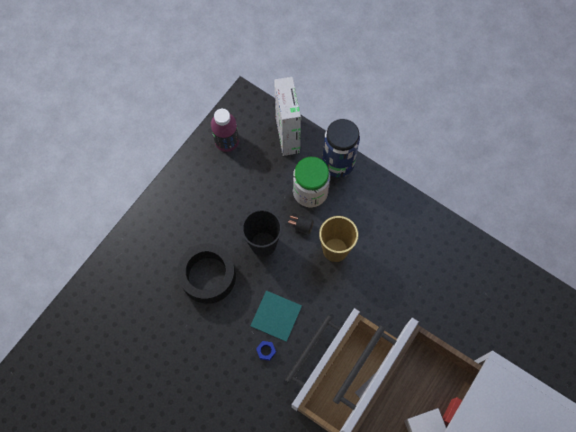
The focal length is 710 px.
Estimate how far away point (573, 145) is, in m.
2.27
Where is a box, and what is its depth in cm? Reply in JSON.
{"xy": [287, 115], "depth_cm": 132.7}
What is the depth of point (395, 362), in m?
1.11
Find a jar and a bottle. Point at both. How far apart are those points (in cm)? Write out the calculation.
Jar: at (310, 182), depth ~ 134.8 cm
Bottle: at (224, 130), depth ~ 140.2 cm
Offset in the image plane ~ 19.7 cm
Depth offset = 140.2 - 134.8 = 5.4 cm
Total distance = sqrt(offset in the image plane**2 + depth offset**2) = sqrt(19.7**2 + 5.4**2) = 20.4 cm
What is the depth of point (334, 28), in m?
2.41
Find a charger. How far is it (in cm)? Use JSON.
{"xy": [302, 224], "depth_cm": 139.6}
